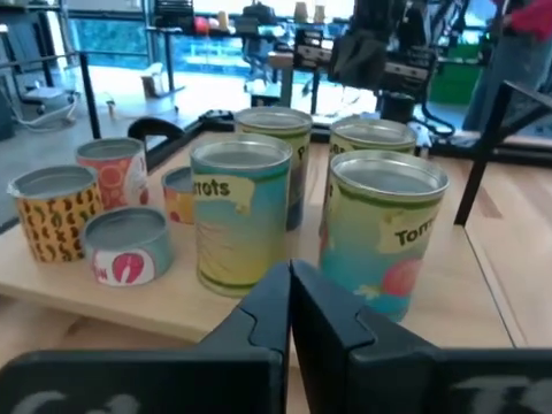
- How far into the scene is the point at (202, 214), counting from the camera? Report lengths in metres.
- 0.237 m
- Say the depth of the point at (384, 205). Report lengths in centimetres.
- 20.1 cm
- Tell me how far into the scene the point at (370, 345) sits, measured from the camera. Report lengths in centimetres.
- 6.0 cm
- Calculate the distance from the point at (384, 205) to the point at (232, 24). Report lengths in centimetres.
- 381.9 cm
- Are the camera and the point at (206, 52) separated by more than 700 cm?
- nope
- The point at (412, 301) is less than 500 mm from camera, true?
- yep
